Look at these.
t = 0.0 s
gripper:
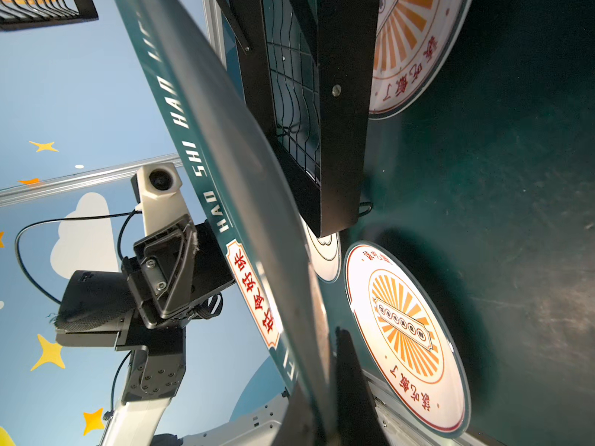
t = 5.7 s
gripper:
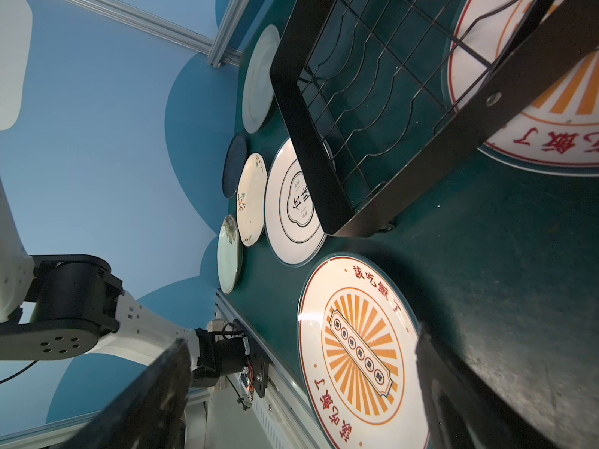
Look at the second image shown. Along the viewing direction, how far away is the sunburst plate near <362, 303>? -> 11.3 in
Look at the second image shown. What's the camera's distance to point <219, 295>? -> 31.8 in
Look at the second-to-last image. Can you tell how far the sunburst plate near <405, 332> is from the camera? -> 11.4 in
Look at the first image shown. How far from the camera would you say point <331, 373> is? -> 2.7 in
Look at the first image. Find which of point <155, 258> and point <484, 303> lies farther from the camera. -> point <155, 258>
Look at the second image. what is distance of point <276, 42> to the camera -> 20.0 in
